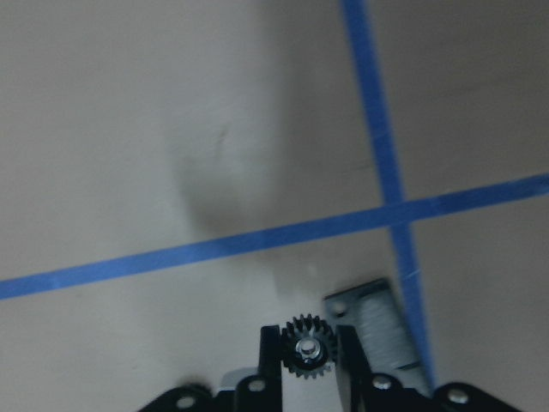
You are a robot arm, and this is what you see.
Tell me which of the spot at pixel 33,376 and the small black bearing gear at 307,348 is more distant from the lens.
My answer is the spot at pixel 33,376.

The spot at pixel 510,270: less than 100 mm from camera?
No

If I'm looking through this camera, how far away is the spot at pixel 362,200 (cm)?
Somewhere near 18.2 cm.

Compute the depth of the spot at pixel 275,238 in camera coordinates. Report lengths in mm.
About 186 mm.

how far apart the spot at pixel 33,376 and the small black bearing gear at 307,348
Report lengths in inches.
6.1 in or so.

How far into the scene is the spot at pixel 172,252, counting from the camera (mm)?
That's 188 mm.

